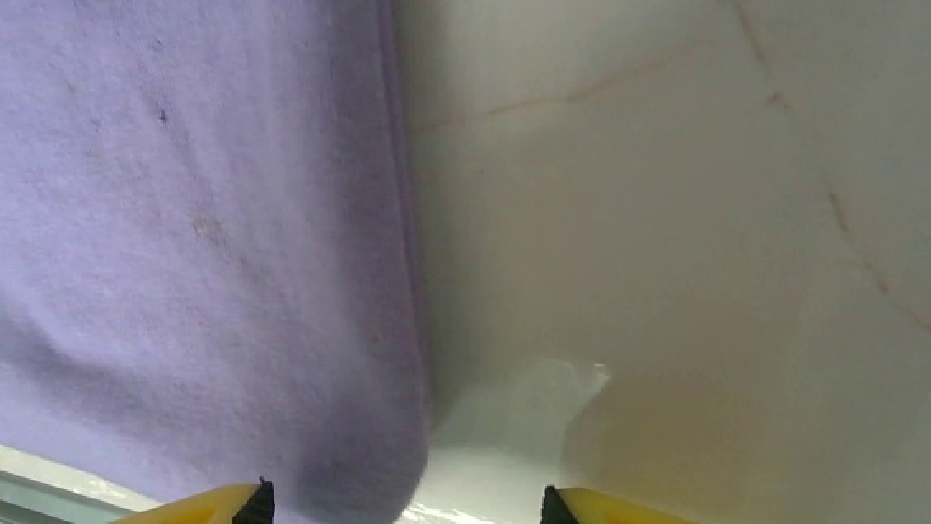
Input: Please report the distance between the fingertips and the lavender cloth at (145, 285). In centimetres, please. Tell me briefly.
Output: Approximately 6.0 centimetres.
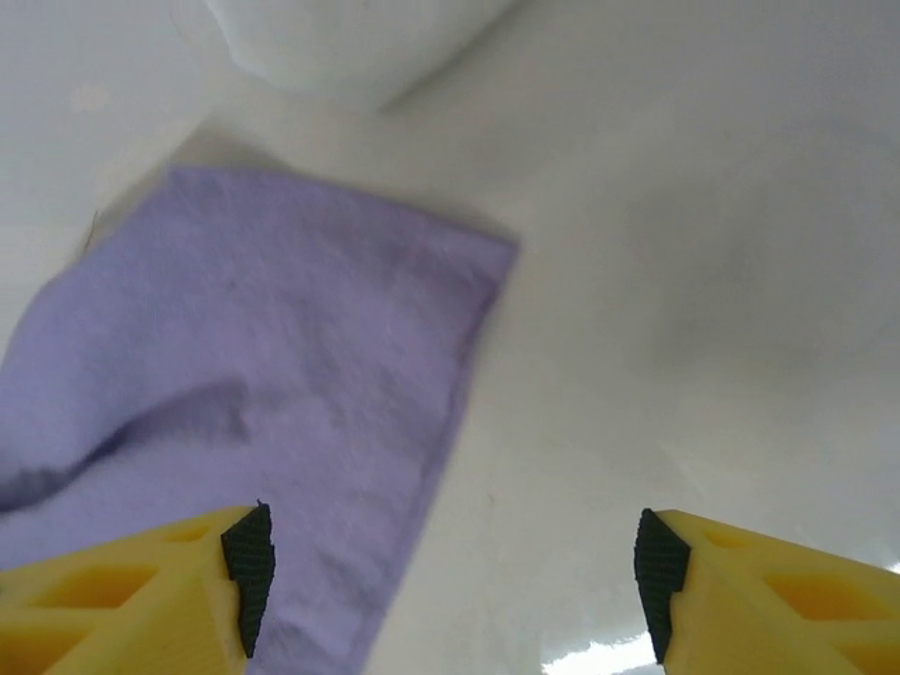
Input: Please report the distance between the fingertips and the purple cloth at (263, 343). In centimetres, please. Tell me briefly.
Output: Approximately 9.0 centimetres.
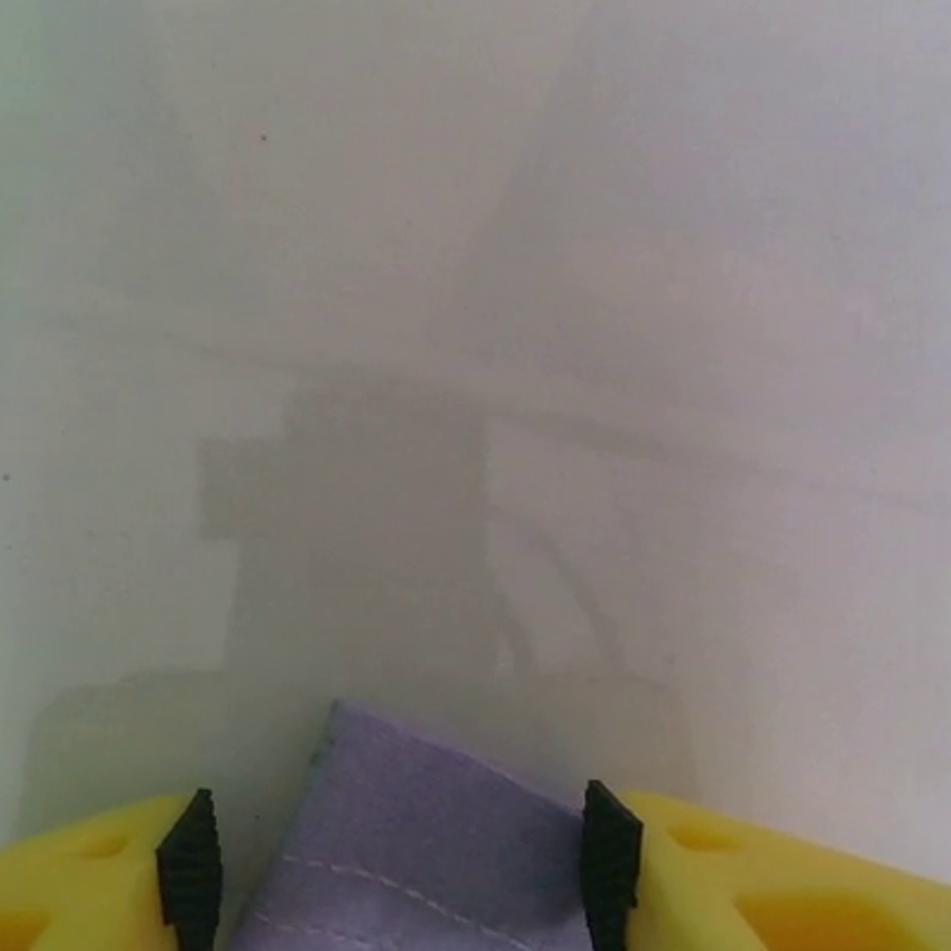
Input: Please report the distance between the fingertips and the lavender cloth at (412, 930). In centimetres, please. Tell me briefly.
Output: Approximately 1.0 centimetres.
